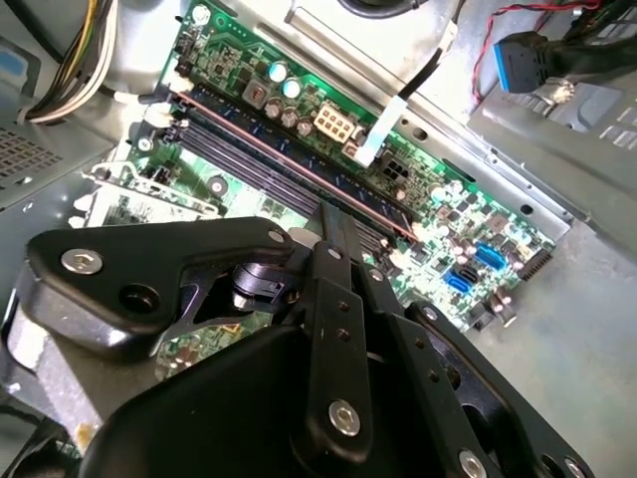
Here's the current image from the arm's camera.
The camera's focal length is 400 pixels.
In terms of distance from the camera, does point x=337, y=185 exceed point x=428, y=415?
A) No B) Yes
B
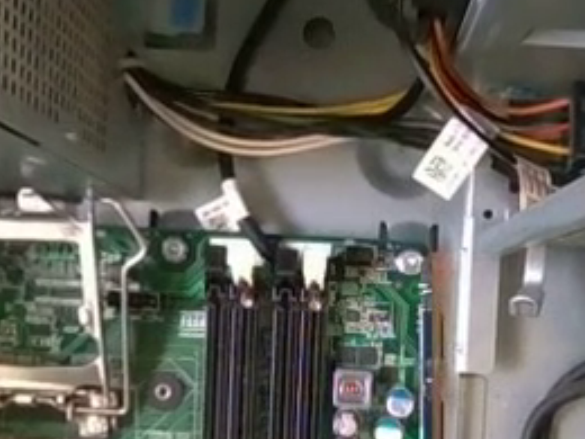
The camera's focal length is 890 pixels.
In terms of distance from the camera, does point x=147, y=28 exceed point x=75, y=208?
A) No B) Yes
B
